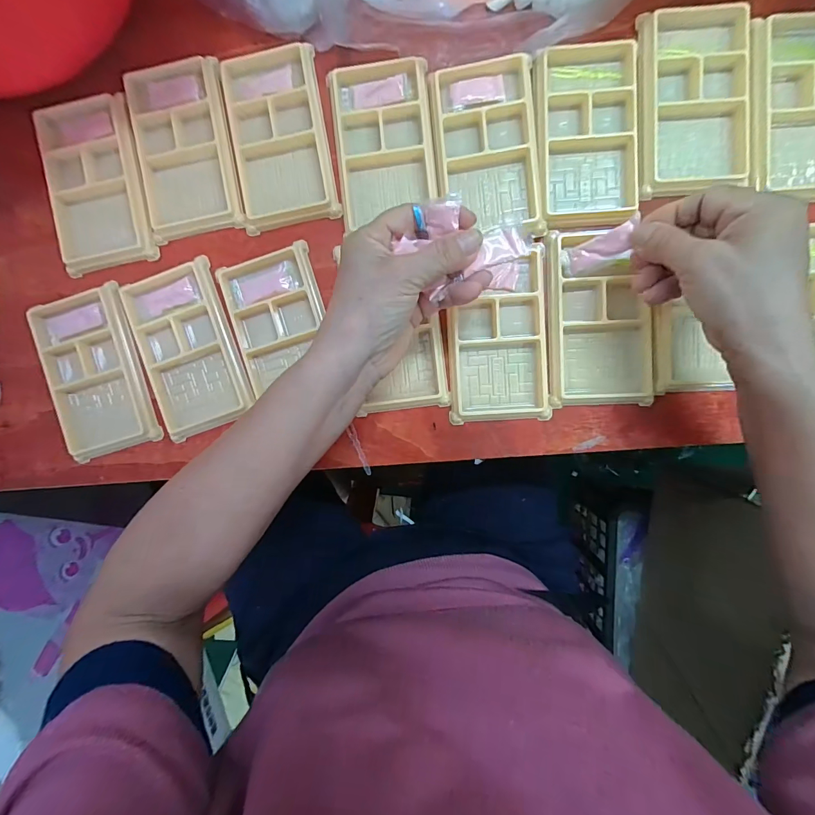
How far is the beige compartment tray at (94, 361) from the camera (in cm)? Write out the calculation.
Edges: (71, 296), (119, 451)
Physical size ~ 13.8 cm
Size in pixels = sqrt((119 - 71)**2 + (451 - 296)**2) = 162 px
Focal length ~ 380 px
Distance from the camera = focal length * physical size / size in pixels = 380 * 13.8 / 162 = 32.4 cm
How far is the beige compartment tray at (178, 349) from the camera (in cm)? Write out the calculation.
Edges: (161, 272), (215, 428)
Physical size ~ 13.8 cm
Size in pixels = sqrt((215 - 161)**2 + (428 - 272)**2) = 165 px
Distance from the camera = focal length * physical size / size in pixels = 380 * 13.8 / 165 = 31.8 cm
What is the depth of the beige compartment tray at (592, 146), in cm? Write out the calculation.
Edges: (583, 44), (590, 227)
Physical size ~ 14.2 cm
Size in pixels = sqrt((590 - 583)**2 + (227 - 44)**2) = 183 px
Distance from the camera = focal length * physical size / size in pixels = 380 * 14.2 / 183 = 29.5 cm
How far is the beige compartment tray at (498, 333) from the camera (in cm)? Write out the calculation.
Edges: (533, 244), (542, 420)
Physical size ~ 14.1 cm
Size in pixels = sqrt((542 - 533)**2 + (420 - 244)**2) = 176 px
Distance from the camera = focal length * physical size / size in pixels = 380 * 14.1 / 176 = 30.4 cm
